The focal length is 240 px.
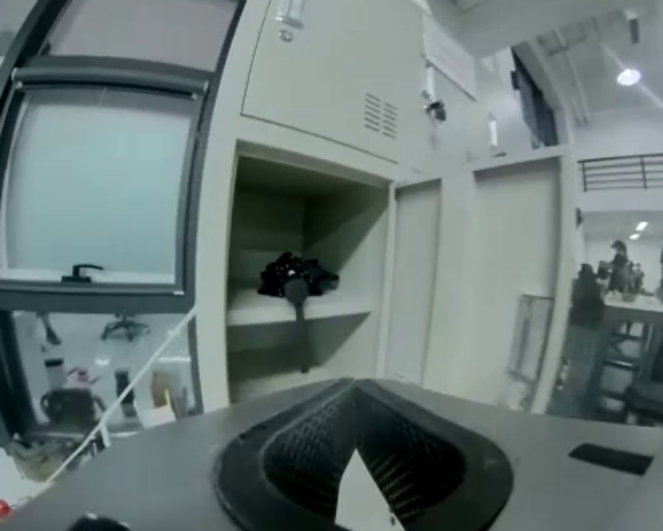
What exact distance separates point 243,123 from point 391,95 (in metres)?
0.258

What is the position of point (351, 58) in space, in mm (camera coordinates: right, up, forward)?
(27, 320, 307)

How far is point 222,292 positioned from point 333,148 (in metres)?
0.228

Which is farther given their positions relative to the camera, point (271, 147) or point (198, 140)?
point (198, 140)

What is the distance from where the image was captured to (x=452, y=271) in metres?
0.280

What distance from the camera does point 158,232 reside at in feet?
2.589

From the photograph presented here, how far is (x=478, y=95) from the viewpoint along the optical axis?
49.7cm

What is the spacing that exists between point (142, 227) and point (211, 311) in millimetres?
776

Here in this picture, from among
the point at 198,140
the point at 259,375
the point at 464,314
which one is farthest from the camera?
the point at 198,140

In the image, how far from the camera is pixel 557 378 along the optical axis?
6.76 inches

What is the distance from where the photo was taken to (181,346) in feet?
2.827

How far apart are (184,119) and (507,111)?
3.785 feet

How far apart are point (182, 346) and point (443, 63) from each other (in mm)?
1229

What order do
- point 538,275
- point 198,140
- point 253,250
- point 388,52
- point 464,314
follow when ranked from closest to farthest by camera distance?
point 538,275
point 464,314
point 388,52
point 253,250
point 198,140

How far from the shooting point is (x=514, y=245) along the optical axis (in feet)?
0.726

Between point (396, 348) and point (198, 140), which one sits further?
point (198, 140)

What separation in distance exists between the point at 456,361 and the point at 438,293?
0.293 feet

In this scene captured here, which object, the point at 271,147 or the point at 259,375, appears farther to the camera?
the point at 259,375

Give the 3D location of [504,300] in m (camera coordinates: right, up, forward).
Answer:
(0.189, -0.039, 0.229)

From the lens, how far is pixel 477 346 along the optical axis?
0.252m

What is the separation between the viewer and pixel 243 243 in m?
0.655

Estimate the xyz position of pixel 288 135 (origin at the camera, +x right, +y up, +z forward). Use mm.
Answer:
(-54, 159, 276)

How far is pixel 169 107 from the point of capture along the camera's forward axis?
0.748 m
